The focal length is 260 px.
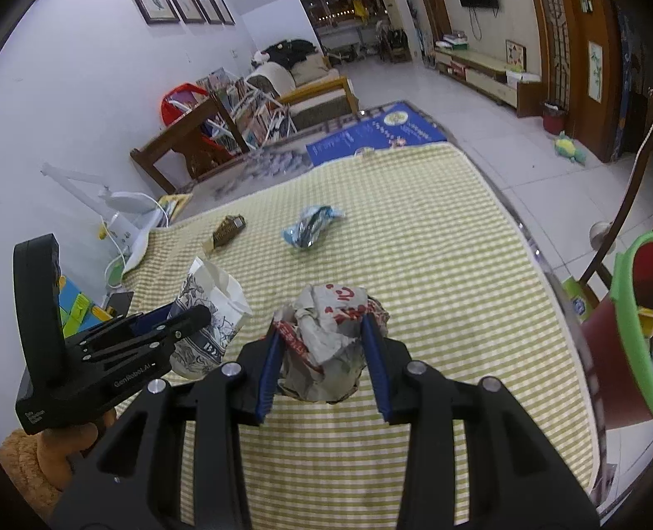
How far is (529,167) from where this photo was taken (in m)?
1.198

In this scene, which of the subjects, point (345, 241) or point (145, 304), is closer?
point (345, 241)

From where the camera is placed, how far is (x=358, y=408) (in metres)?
0.211

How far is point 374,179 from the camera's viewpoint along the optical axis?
0.393 meters

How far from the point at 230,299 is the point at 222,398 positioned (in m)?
0.131

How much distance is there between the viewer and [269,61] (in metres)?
2.241

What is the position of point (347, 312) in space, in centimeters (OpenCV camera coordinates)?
(1.0, 2.2, 11.9)

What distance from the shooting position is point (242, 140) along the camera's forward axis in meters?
0.923

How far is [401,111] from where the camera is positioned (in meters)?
0.488

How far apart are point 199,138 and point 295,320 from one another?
0.994 m

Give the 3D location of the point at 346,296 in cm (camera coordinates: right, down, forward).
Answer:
(1.0, 1.6, 12.9)

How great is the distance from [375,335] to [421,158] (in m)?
0.376

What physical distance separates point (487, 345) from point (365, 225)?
0.215 meters

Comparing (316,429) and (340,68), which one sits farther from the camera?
(340,68)

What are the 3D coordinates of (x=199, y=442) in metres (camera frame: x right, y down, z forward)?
(-0.031, 0.044, 0.046)

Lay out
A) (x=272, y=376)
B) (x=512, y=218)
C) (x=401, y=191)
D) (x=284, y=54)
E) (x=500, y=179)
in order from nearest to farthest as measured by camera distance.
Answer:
(x=272, y=376) → (x=512, y=218) → (x=401, y=191) → (x=500, y=179) → (x=284, y=54)

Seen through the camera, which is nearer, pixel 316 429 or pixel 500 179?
pixel 316 429

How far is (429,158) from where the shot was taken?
0.375 metres

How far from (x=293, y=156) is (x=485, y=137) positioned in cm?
176.2

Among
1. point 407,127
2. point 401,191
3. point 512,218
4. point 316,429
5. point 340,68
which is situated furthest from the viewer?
point 340,68

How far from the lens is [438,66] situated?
98.96 inches

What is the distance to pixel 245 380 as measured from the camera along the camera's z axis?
76mm

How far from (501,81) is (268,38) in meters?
2.851
